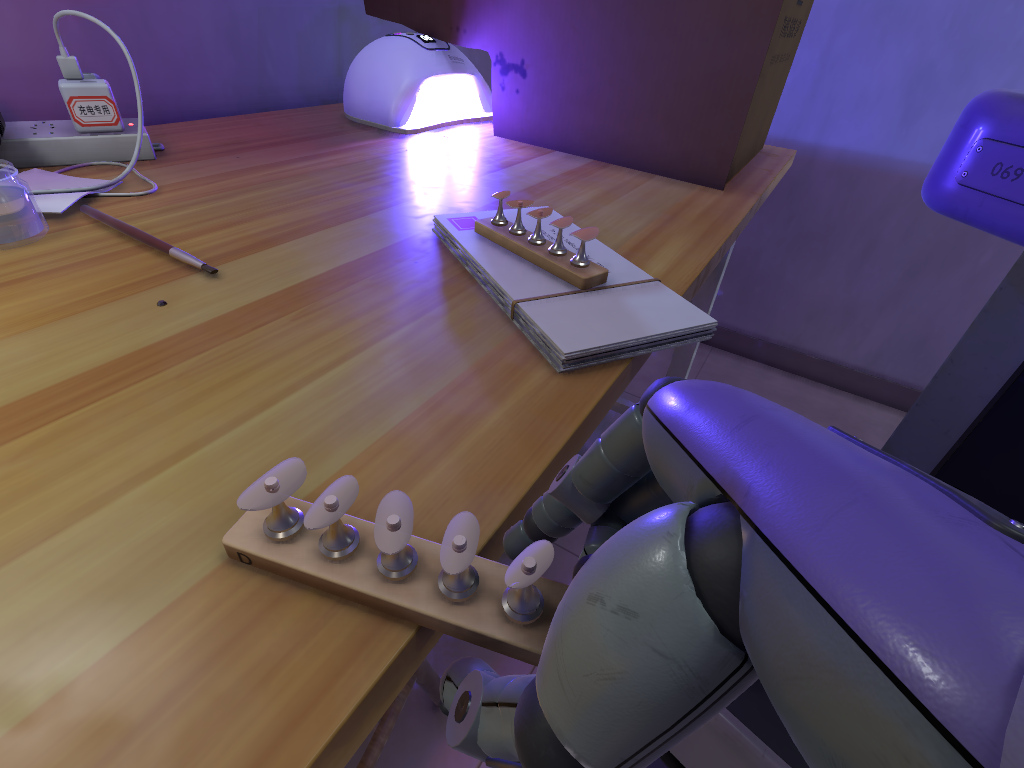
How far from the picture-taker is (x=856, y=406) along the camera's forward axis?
61.33 inches

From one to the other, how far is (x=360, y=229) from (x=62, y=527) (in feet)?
0.99

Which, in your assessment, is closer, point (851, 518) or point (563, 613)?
point (851, 518)

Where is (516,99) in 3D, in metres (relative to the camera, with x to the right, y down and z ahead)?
(0.006, -0.397, 0.706)

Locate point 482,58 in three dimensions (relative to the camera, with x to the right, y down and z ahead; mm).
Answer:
(-69, -756, 1174)

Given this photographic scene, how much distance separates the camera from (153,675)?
0.14 m

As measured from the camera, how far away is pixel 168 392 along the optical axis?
0.788 feet

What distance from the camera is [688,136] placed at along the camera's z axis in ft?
1.97

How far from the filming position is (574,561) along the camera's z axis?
104.5 centimetres

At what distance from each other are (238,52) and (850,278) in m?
1.57

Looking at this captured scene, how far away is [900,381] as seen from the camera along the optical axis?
152.8 cm

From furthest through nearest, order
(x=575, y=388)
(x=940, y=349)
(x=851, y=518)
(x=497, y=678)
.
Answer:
(x=940, y=349) → (x=575, y=388) → (x=497, y=678) → (x=851, y=518)

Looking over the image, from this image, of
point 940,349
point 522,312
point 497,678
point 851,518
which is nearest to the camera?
point 851,518

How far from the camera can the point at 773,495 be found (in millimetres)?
72

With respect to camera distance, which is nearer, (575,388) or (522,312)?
(575,388)

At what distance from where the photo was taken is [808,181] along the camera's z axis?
140.6 centimetres

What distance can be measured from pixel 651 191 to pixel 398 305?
38.5cm

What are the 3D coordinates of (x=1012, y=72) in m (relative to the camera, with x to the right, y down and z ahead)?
(1.104, -0.687, 1.115)

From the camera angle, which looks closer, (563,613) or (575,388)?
(563,613)

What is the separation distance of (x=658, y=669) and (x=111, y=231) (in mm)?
471

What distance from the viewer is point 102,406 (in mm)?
229

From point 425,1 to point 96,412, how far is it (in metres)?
0.75

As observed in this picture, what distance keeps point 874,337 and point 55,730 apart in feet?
6.04
